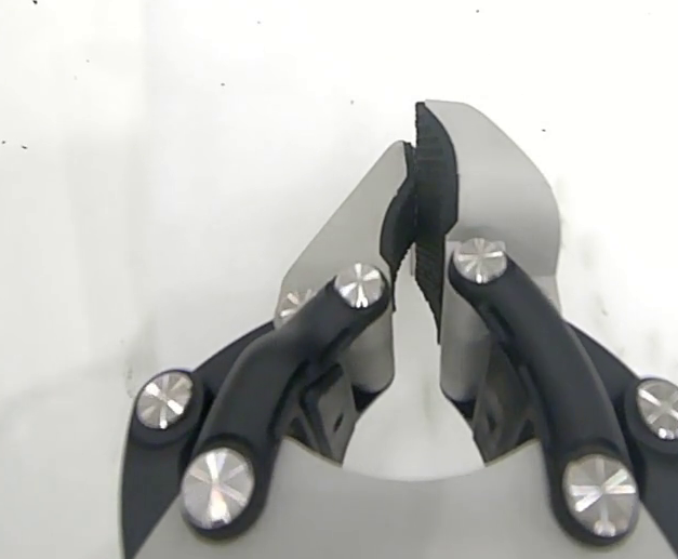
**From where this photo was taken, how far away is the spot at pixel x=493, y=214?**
9.1cm.

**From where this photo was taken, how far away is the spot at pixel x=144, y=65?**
18.3cm.

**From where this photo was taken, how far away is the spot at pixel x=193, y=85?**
18.2cm.

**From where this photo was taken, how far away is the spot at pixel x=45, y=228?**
18.0cm.

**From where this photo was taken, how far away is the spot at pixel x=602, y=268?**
17.7cm.

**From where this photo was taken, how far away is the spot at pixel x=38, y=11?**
18.5cm.

